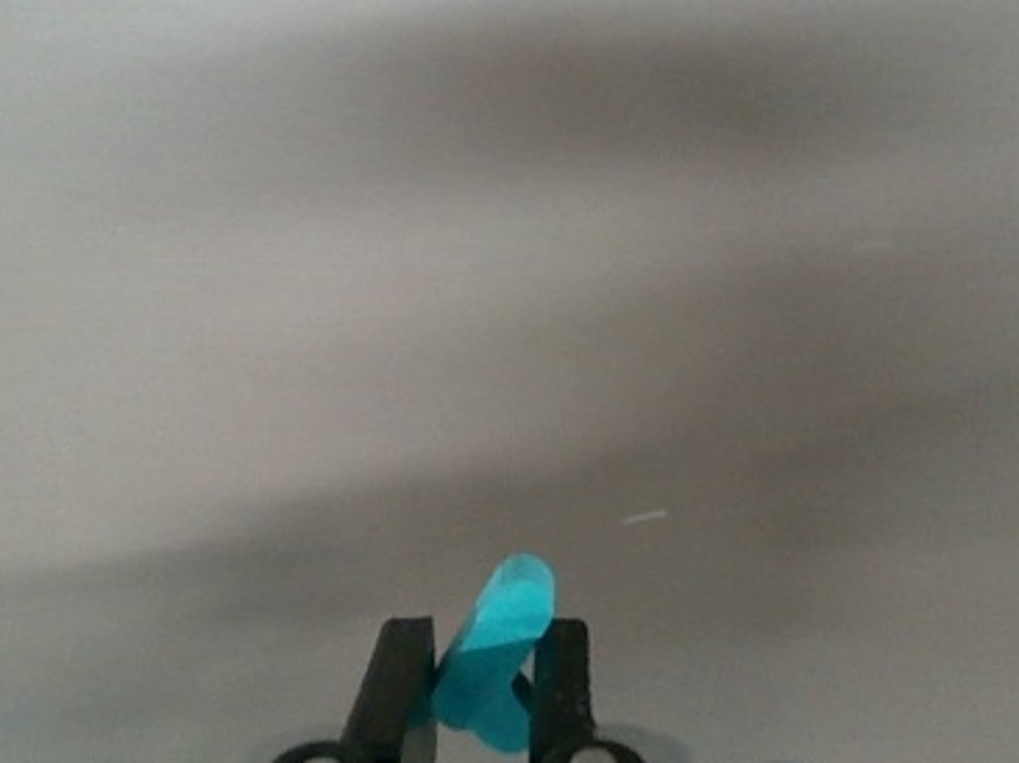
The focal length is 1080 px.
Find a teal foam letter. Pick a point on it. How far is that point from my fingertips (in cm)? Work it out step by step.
Where the fingertips would meet: at (481, 681), depth: about 16.4 cm
Teal foam letter: at (491, 647), depth: about 14.9 cm
Ahead = object depth - fingertip depth = 14.9 - 16.4 = -1.5 cm
Right of the fingertips: about 0.2 cm
Down from the fingertips: about -1.1 cm
Total distance = sqrt(ahead^2 + right^2 + down^2) = sqrt((-1.5)^2 + 0.2^2 + (-1.1)^2) = 1.9 cm
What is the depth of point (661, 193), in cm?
18.8
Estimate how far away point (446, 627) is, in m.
0.21
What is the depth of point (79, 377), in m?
0.20
